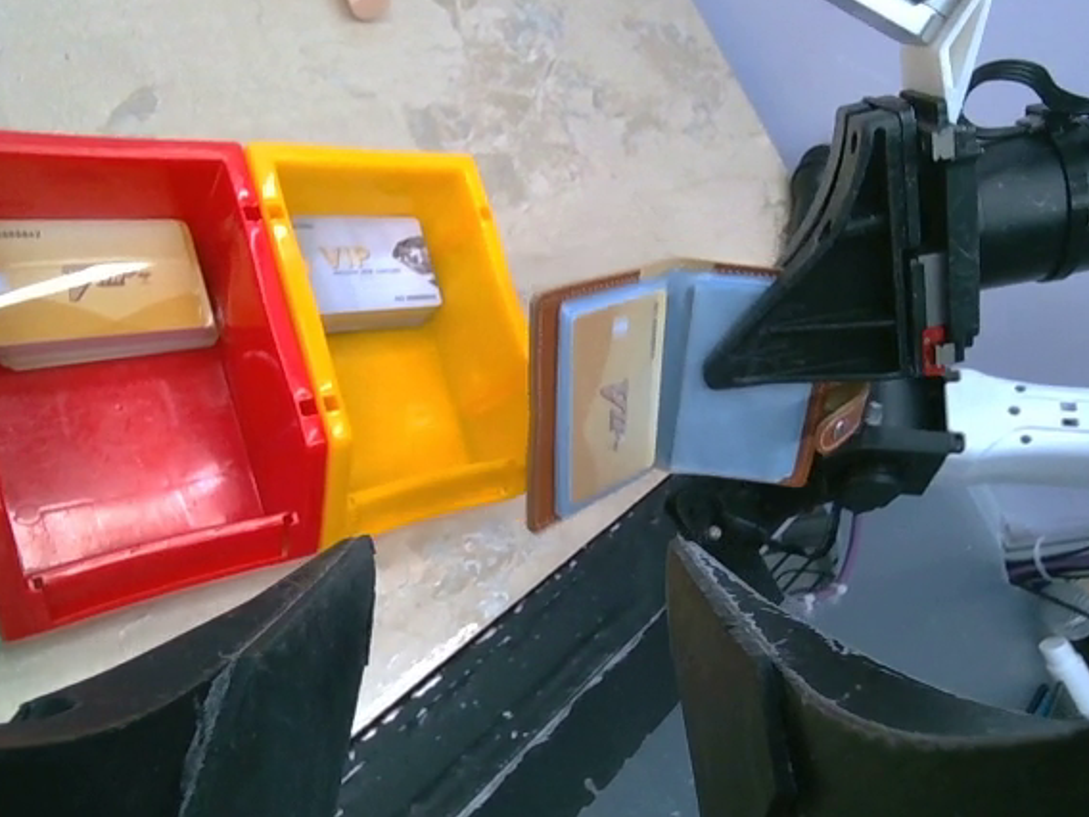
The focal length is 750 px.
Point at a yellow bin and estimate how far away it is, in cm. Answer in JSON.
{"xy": [424, 405], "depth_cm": 42.4}
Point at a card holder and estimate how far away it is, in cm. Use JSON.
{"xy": [625, 407], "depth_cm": 31.7}
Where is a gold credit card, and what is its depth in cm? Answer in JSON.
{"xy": [41, 280], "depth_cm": 30.5}
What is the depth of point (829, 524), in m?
0.563
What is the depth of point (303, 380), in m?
0.307
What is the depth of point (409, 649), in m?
0.383
